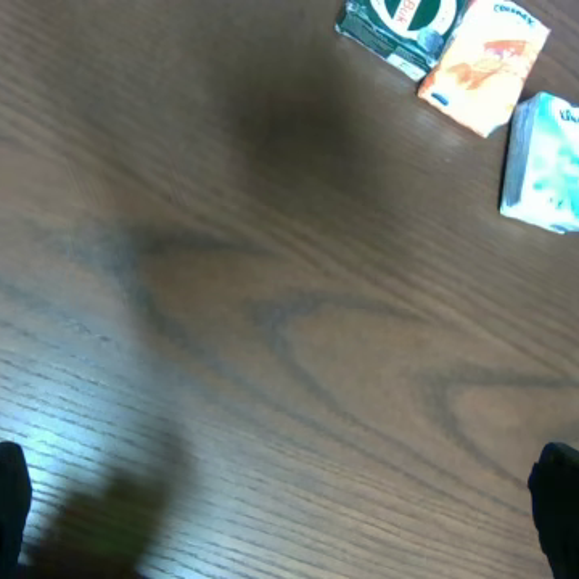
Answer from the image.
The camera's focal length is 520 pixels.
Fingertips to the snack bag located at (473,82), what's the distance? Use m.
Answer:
Estimated at 0.277m.
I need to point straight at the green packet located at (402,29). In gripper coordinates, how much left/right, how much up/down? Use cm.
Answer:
You'd move 7.2cm right and 7.6cm up.
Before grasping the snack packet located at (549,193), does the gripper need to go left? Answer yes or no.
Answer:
no
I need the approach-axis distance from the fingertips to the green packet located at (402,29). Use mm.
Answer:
The green packet located at (402,29) is 256mm ahead.
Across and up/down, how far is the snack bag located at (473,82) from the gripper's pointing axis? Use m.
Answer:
It's 0.114m right and 0.048m up in the gripper's frame.
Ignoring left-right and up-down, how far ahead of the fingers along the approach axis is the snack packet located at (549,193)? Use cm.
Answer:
23.0cm or so.
